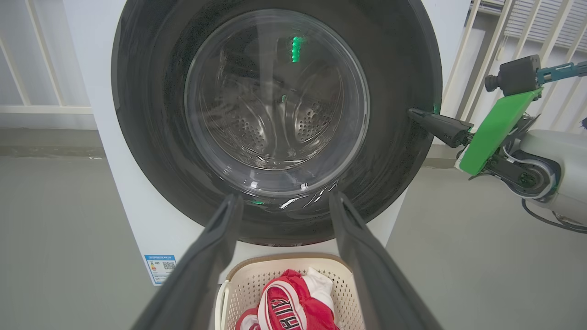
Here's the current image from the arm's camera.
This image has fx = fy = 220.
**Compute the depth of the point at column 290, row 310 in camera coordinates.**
around 48.8 centimeters

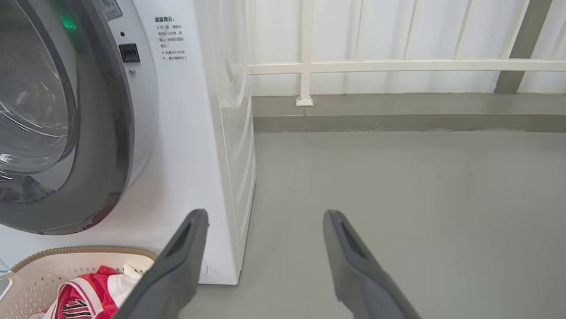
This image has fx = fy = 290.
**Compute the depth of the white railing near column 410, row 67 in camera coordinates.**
around 127.6 centimeters

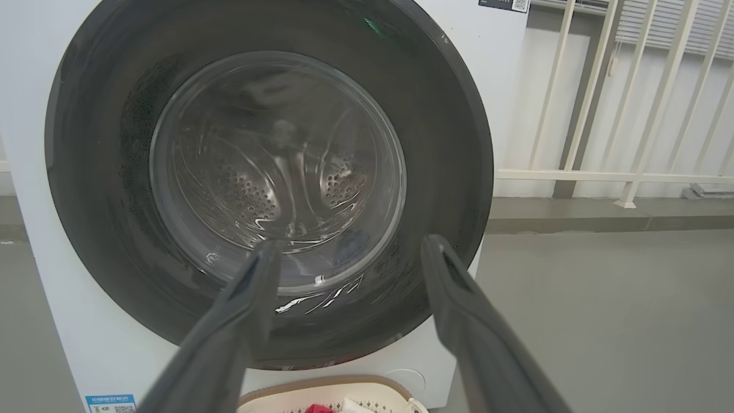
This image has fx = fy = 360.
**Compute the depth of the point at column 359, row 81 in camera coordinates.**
around 42.4 centimeters

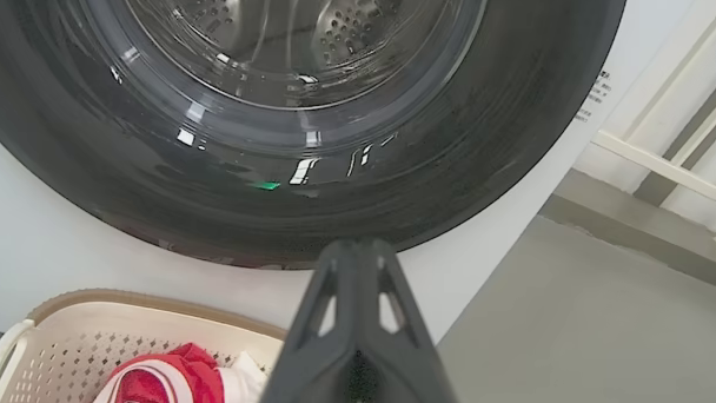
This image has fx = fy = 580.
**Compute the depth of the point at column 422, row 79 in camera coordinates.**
around 48.7 centimeters

